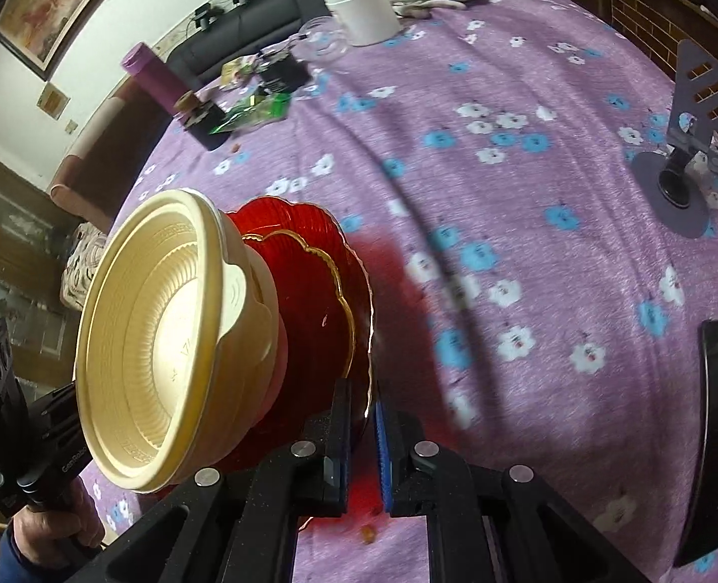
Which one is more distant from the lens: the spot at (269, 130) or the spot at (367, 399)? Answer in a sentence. As for the spot at (269, 130) and the spot at (367, 399), the farther away is the spot at (269, 130).
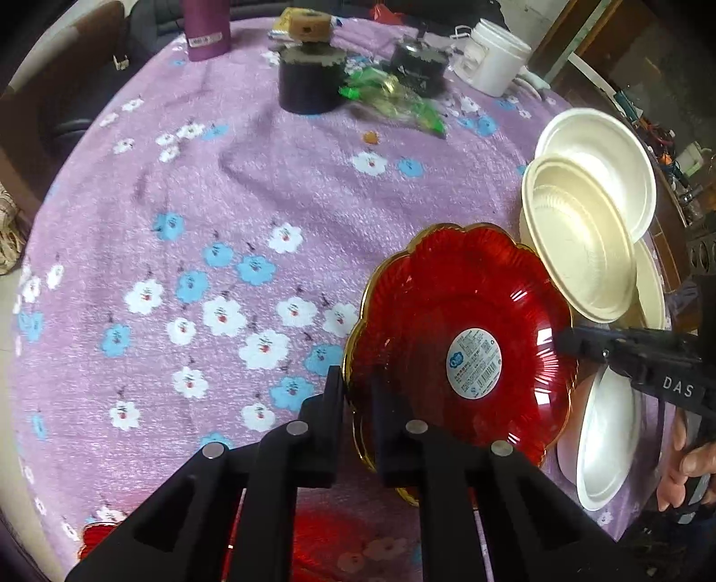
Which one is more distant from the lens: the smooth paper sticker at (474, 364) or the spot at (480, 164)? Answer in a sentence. As for the smooth paper sticker at (474, 364) and the spot at (480, 164), the farther away is the spot at (480, 164).
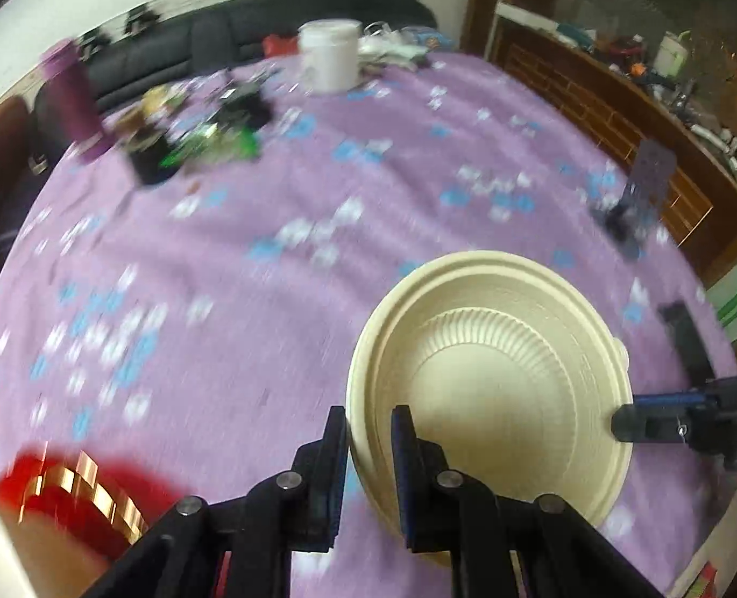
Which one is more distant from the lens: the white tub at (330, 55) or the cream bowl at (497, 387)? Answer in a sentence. As for the white tub at (330, 55) and the cream bowl at (497, 387), the farther away is the white tub.
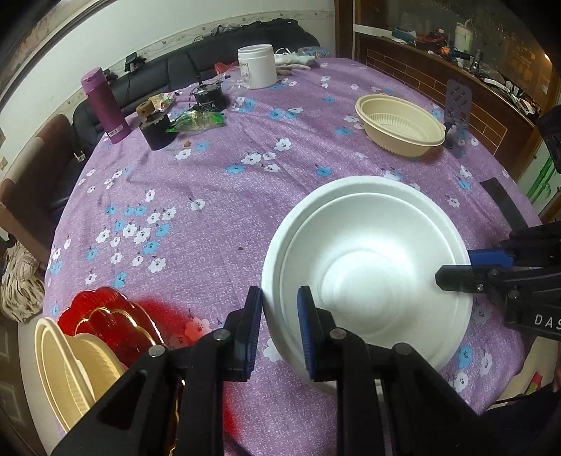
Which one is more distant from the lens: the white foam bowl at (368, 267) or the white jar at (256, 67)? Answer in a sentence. As for the white foam bowl at (368, 267) and the white jar at (256, 67), the farther away is the white jar.
